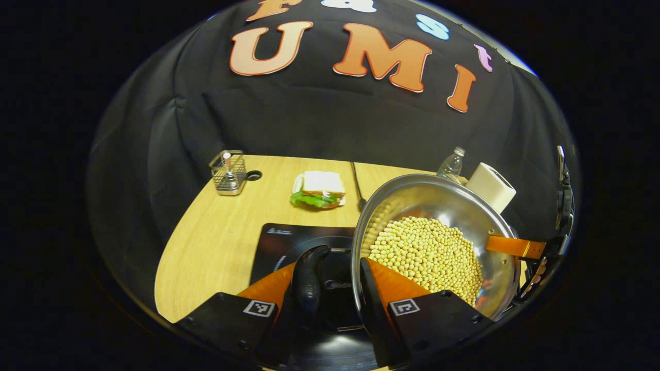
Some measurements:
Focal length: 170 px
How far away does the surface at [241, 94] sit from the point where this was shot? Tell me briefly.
In camera coordinates, the surface at [241, 94] has a depth of 41.1 cm.

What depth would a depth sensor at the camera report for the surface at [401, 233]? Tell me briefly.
Looking through the camera, the surface at [401, 233] is about 19.0 cm away.

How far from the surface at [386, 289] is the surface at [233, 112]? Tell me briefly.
As the crow flies, the surface at [233, 112] to the surface at [386, 289] is 64.8 cm.

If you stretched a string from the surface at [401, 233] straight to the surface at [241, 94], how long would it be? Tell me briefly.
Between the surface at [401, 233] and the surface at [241, 94], the distance is 61.5 cm.

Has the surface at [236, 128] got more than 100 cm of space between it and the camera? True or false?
false

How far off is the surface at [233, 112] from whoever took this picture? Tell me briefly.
The surface at [233, 112] is at a depth of 45.6 cm.

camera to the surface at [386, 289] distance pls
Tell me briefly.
Looking through the camera, the surface at [386, 289] is about 7.9 cm away.

